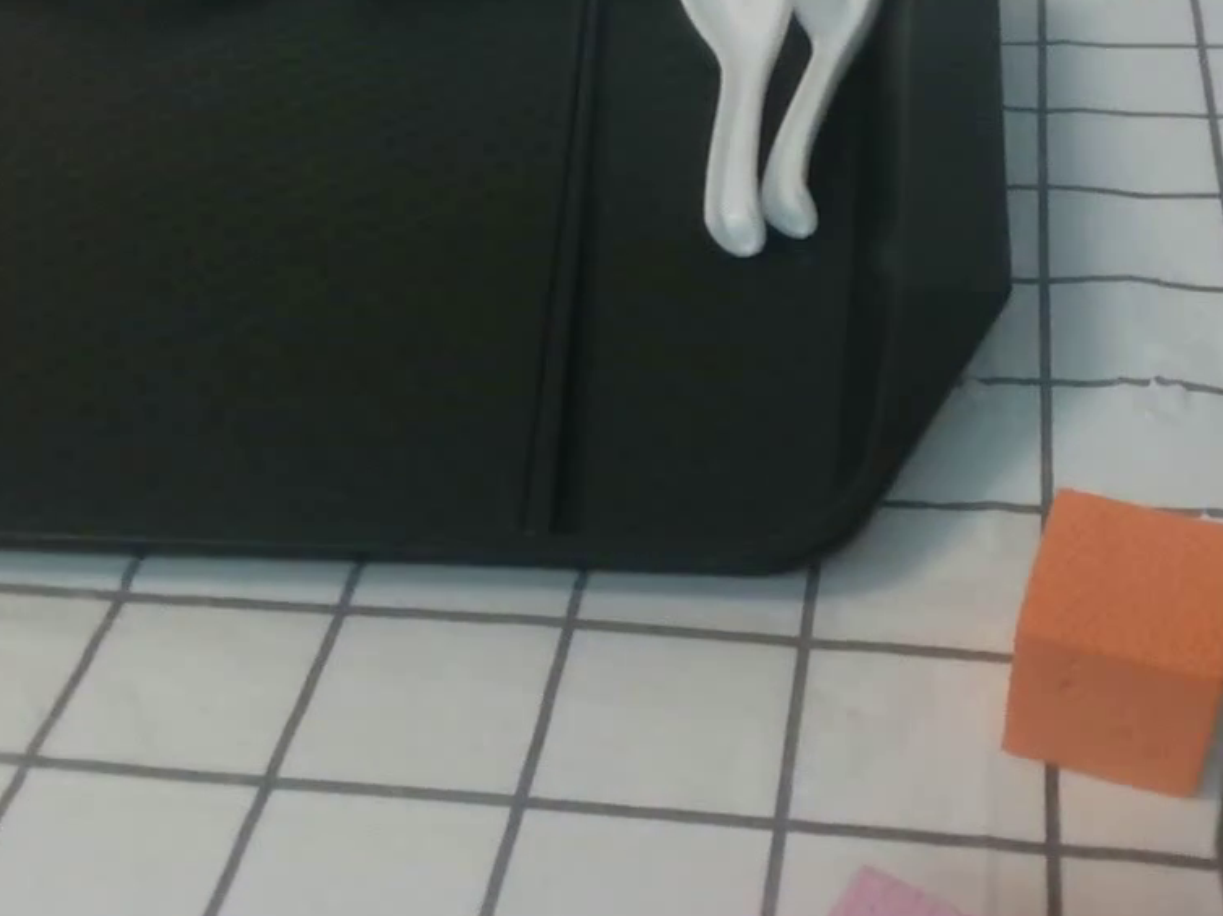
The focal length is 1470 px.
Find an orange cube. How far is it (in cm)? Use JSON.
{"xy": [1124, 639], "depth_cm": 23.5}
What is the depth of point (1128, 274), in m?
0.363
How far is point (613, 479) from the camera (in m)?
0.320
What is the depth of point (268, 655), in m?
0.292
